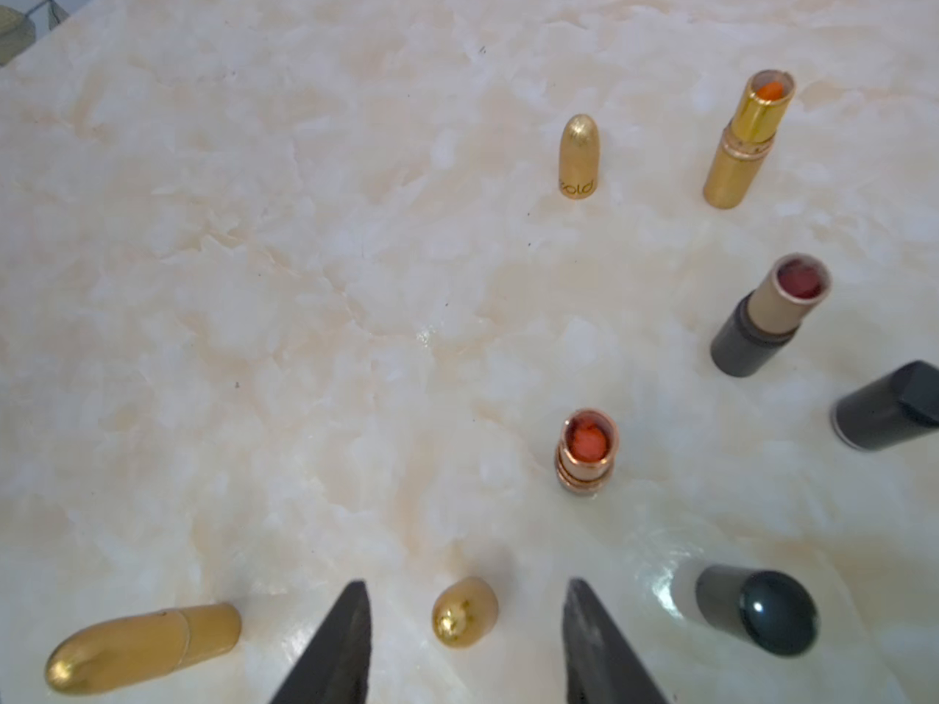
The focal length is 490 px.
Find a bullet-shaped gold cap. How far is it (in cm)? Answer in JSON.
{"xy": [124, 651], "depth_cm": 14.7}
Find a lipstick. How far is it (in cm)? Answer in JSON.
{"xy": [748, 139], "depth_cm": 19.4}
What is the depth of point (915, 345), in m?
0.194
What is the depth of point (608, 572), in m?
0.184
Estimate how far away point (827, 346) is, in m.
0.200
